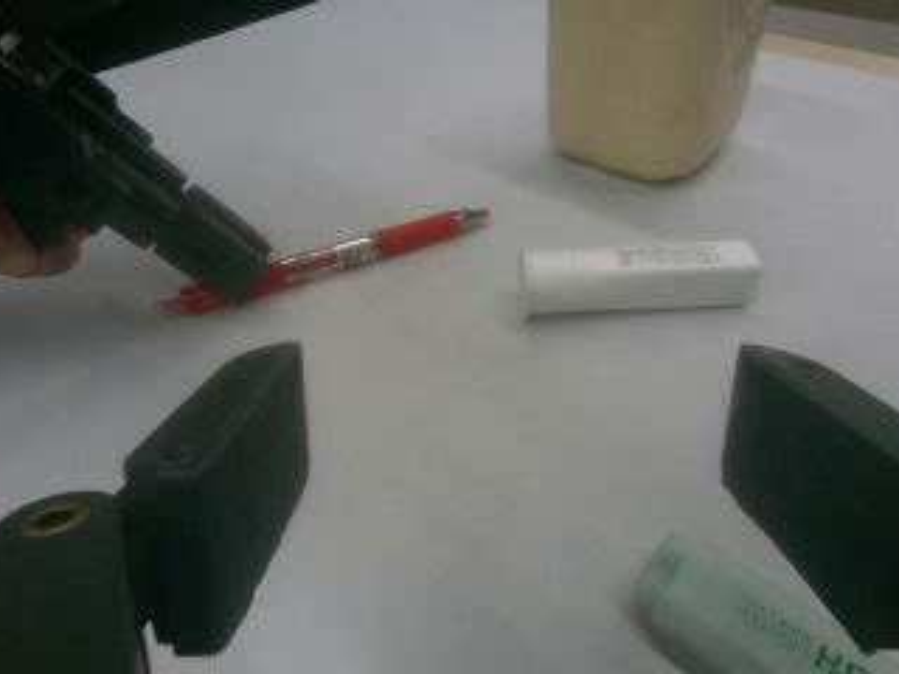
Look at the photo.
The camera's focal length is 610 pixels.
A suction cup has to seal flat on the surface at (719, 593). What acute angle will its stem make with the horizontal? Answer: 88 deg
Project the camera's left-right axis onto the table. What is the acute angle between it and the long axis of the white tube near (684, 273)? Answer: 4 deg
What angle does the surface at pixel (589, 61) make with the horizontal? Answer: 87 deg
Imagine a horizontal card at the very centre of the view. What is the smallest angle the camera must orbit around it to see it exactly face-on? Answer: 46 deg
